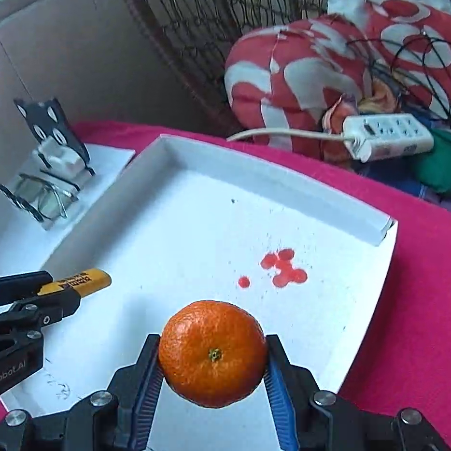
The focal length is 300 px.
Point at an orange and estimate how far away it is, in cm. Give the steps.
Pixel: (214, 344)
Edges: (163, 328), (261, 377)
Span in pixels = √((261 − 163)² + (377 − 328)²) = 110 px
Physical span ≈ 3.9 cm
Depth = focal length × physical span ÷ span in pixels = 300 × 3.9 ÷ 110 = 10.6 cm
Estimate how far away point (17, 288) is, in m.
0.17
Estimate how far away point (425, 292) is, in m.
0.21
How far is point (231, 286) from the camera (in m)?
0.25
